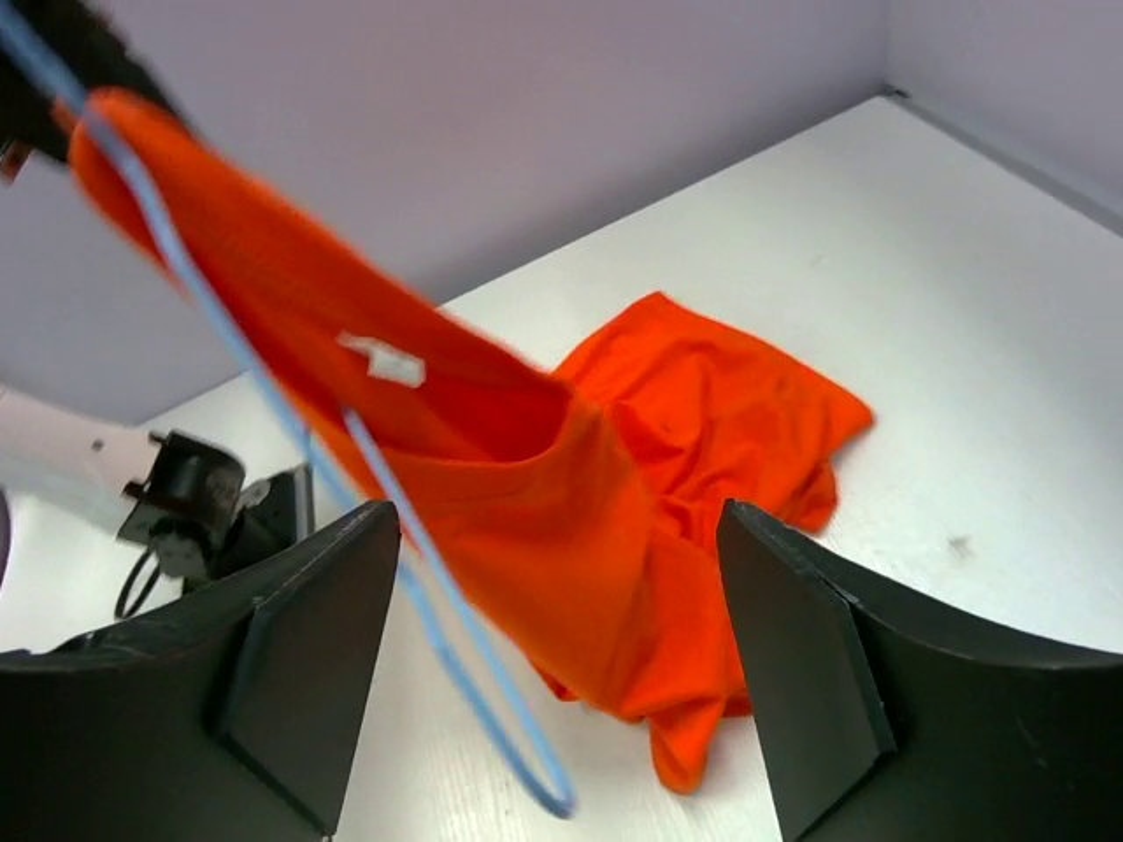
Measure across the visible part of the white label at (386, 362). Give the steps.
Actual size ≈ 3.3 cm
Edge pixels: (341, 343), (425, 379)
Apparent size = √((425 − 341)² + (379 − 343)²) = 91 px
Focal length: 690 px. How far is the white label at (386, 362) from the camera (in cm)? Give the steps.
Distance = focal length × actual size ÷ apparent size = 690 × 3.3 ÷ 91 = 25.0 cm
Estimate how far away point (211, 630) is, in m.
0.079
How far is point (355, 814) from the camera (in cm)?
44.3
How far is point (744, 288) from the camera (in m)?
0.630
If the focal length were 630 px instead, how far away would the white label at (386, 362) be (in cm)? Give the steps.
Distance = focal length × actual size ÷ apparent size = 630 × 3.3 ÷ 91 = 22.8 cm
